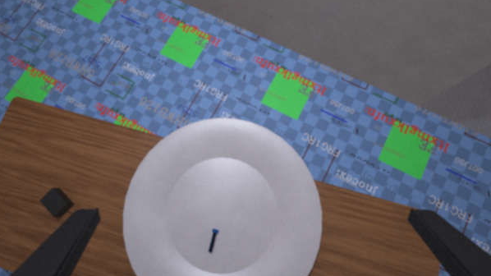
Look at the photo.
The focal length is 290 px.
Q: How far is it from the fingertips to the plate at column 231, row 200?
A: 28.0 centimetres
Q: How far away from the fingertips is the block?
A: 35.9 centimetres
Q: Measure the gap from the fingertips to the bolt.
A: 27.9 centimetres
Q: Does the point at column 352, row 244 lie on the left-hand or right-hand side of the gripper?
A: Right
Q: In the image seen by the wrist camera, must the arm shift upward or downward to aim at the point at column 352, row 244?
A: Down
